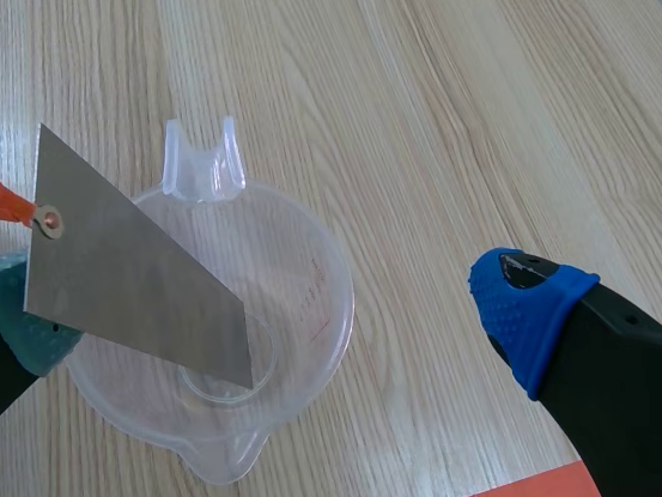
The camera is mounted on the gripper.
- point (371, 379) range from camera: 23.8 cm.
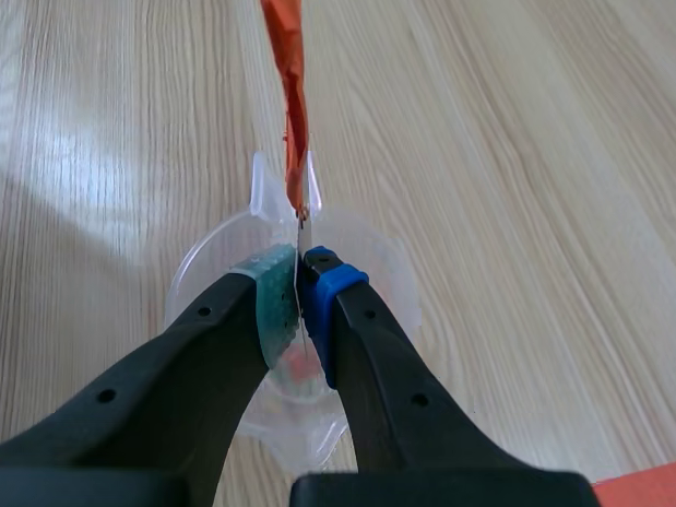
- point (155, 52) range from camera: 33.9 cm.
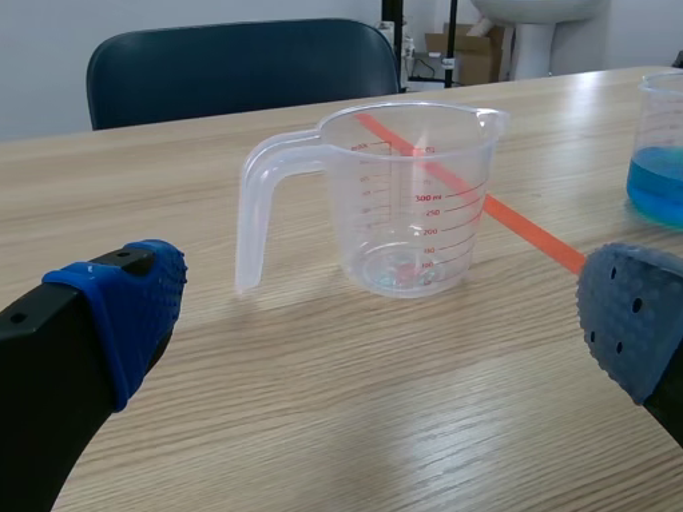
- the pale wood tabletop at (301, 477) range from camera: 19.0 cm.
